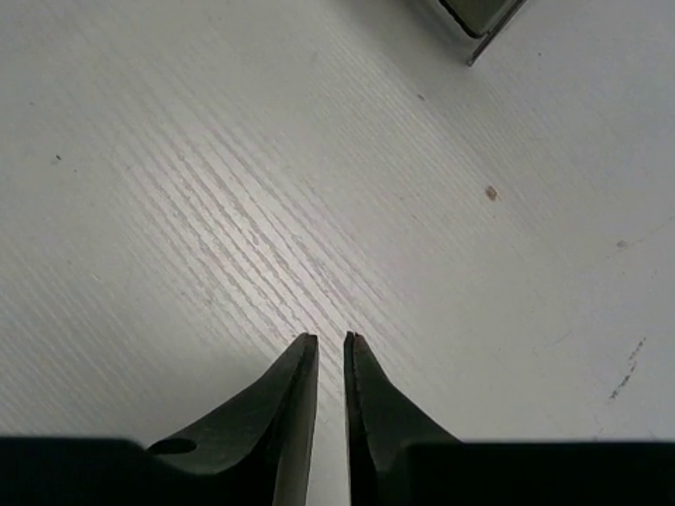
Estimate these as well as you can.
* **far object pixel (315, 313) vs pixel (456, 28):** pixel (456, 28)
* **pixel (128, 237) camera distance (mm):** 223
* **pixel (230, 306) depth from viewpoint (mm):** 226
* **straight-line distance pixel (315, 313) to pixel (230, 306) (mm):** 35
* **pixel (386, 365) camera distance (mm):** 235
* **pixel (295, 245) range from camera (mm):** 236
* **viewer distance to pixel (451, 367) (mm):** 240
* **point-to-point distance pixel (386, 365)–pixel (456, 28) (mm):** 166
